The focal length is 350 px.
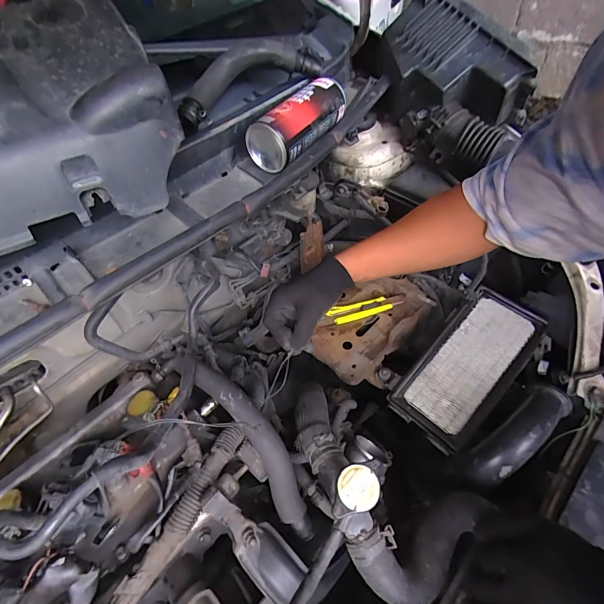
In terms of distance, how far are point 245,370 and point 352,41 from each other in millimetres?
613

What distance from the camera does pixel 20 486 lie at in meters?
0.415

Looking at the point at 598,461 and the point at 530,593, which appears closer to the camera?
the point at 530,593

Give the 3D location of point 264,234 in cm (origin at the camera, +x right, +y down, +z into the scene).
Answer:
(-7.6, -13.7, 71.8)

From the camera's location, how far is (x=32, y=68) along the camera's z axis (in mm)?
320

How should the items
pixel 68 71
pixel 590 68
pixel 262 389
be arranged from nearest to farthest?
pixel 590 68 < pixel 68 71 < pixel 262 389

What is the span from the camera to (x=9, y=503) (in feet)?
1.289

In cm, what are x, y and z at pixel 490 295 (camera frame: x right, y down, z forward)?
(32.1, -1.2, 60.0)

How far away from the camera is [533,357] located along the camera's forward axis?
0.557 meters

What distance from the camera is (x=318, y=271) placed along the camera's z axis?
491 millimetres

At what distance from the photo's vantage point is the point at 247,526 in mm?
384

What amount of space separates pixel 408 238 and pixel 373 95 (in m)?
0.278

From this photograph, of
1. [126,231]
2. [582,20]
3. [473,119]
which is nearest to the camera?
[126,231]

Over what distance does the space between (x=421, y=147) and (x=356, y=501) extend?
63.7 cm

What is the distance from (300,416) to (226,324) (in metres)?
0.461

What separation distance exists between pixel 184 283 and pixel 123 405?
0.330 meters

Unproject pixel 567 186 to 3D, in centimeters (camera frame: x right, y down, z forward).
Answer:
(22.7, -9.9, 30.1)

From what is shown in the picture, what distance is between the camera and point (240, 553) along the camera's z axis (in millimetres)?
390

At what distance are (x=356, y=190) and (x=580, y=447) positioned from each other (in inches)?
19.21

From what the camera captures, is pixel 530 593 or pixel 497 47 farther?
pixel 497 47

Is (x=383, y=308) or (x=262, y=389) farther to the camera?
(x=383, y=308)

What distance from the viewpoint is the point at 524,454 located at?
455 mm

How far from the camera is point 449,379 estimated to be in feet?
1.880
